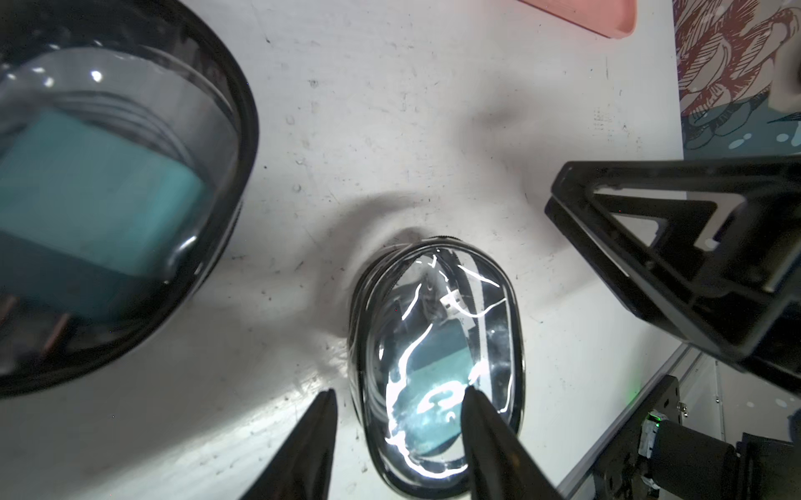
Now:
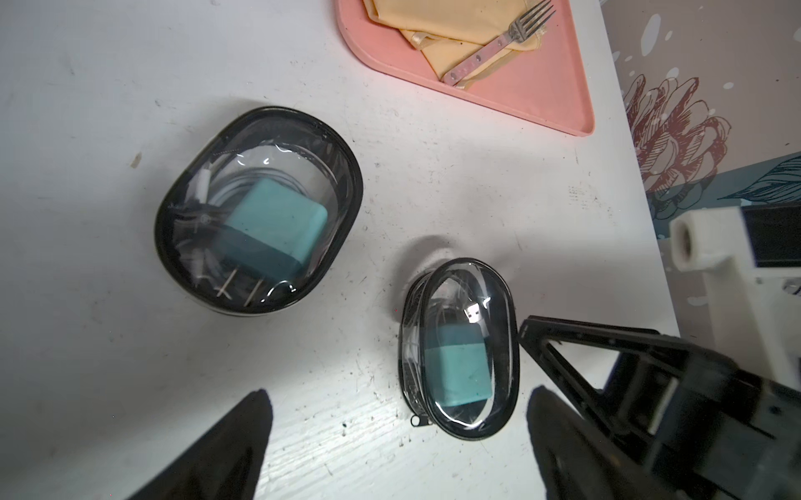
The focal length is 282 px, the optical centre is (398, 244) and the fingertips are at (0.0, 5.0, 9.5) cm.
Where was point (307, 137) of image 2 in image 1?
[127, 22]
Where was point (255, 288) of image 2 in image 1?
[57, 330]
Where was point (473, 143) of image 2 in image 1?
[469, 47]
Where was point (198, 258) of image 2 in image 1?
out of view
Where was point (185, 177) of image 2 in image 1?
out of view
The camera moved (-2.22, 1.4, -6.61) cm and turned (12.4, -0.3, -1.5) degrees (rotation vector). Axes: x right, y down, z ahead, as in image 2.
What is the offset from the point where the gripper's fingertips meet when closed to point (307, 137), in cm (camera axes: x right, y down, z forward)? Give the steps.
Same point in image 1: (127, 22)
Lens distortion: small
With the camera's turn undone = (127, 22) rotated by (-12.4, 0.3, 1.5) degrees = (169, 103)
Disparity in x = 169 - 307 = -138 px
Pixels from centre = 169 - 398 = -229 px
Depth = (focal length * move right - pixels from centre * move ahead) / disparity = (282 * (-2.22) - (-229) * (-6.61)) / (-138) = (-626.04 - 1513.69) / (-138) = -2139.73 / (-138) = 15.5 cm
Right of the camera: about -5.0 cm
Down from the camera: about -5.5 cm
Offset = (right, down, depth) - fingertips = (-5.0, -5.5, 15.5) - (0.0, 5.0, 9.5) = (-5.0, -10.5, 6.0) cm
Between the fingers? no
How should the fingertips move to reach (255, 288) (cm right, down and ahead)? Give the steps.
Same point in image 1: (57, 330)
Lens distortion: small
With the camera's turn undone = (57, 330) rotated by (-12.4, 0.3, 1.5) degrees = (26, 392)
Disparity in x = 26 - 255 = -229 px
Pixels from centre = 26 - 398 = -372 px
Depth = (focal length * move right - pixels from centre * move ahead) / disparity = (282 * (-2.22) - (-372) * (-6.61)) / (-229) = (-626.04 - 2458.92) / (-229) = -3084.96 / (-229) = 13.5 cm
Right of the camera = (x - centre x) * depth / focal length = (255 - 398) * 13.5 / 282 = -6.8 cm
Down from the camera = (y - centre y) * depth / focal length = (288 - 244) * 13.5 / 282 = 2.1 cm
Offset = (right, down, depth) - fingertips = (-6.8, 2.1, 13.5) - (0.0, 5.0, 9.5) = (-6.8, -2.9, 4.0) cm
Between the fingers? no
